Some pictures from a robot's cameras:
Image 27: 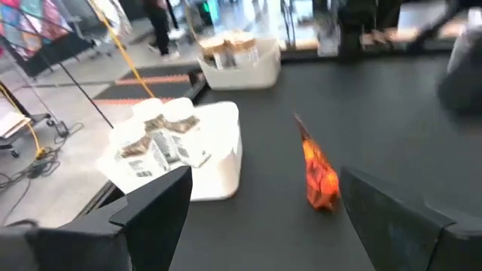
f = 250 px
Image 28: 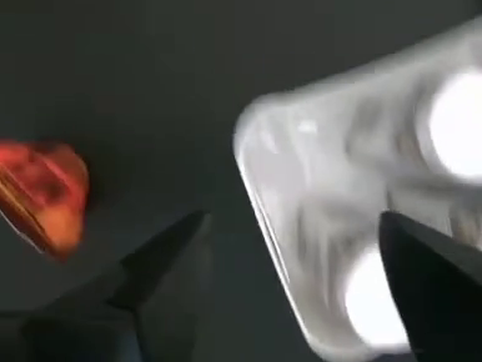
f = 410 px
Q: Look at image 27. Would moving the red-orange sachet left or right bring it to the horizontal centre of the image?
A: left
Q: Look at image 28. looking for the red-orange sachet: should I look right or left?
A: left
